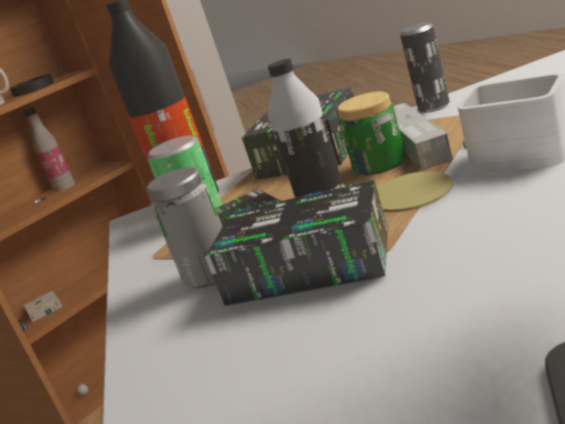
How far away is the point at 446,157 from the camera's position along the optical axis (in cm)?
87.8

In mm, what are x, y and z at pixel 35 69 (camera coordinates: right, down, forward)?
(-676, -391, 1863)

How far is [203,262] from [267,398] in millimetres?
235

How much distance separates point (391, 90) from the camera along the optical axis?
3.959 m

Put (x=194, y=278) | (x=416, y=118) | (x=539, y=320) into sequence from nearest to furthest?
(x=539, y=320), (x=194, y=278), (x=416, y=118)

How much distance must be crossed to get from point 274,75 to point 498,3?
3.873 metres

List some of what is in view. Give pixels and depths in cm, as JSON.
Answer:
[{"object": "bottle", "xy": [301, 133], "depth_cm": 82.5}]

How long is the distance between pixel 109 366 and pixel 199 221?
0.176 metres

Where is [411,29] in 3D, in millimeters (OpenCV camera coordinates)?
(201, -283, 1056)

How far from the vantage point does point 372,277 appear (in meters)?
0.666

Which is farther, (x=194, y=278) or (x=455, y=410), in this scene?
(x=194, y=278)

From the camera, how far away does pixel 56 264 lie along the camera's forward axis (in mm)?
1934

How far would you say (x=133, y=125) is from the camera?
99.7 cm

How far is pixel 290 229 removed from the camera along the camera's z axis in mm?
684

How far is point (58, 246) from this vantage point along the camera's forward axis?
76.25 inches

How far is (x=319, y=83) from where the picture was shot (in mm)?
4711

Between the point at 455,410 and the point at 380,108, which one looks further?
the point at 380,108

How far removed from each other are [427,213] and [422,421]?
0.334 m
